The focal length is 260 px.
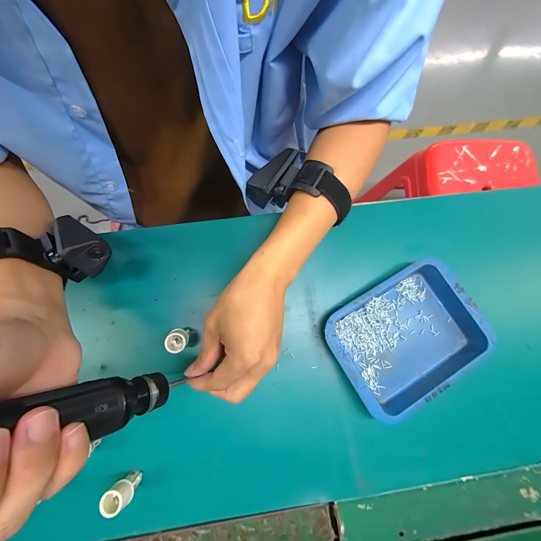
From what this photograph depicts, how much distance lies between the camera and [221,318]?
218mm

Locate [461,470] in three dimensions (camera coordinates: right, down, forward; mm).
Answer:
(196, 205, 268)

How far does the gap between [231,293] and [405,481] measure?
260 mm

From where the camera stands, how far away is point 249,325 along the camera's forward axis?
0.688 ft

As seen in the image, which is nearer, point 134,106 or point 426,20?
point 426,20

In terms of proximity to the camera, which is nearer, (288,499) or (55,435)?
(55,435)

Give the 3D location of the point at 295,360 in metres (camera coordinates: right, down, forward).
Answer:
(0.028, 0.099, 0.286)

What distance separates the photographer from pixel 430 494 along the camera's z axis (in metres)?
0.263

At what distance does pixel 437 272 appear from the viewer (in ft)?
0.944

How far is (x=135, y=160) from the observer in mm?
288

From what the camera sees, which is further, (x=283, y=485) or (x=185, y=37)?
(x=283, y=485)

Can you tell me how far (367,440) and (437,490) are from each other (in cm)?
8.3

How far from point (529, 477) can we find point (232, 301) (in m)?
0.355

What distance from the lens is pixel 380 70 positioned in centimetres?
20.6

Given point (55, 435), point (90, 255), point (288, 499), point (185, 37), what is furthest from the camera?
point (288, 499)

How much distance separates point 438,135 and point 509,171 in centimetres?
62.9

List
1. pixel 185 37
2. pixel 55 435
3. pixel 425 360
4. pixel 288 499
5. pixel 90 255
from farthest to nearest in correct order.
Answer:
pixel 425 360, pixel 288 499, pixel 90 255, pixel 185 37, pixel 55 435

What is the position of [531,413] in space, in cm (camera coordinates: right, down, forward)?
(27.9, 15.3, 28.0)

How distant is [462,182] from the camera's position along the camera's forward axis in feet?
2.032

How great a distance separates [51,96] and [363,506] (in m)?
0.460

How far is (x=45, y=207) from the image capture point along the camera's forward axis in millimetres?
261

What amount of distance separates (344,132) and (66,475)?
31.1 centimetres

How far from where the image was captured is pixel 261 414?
0.275 meters
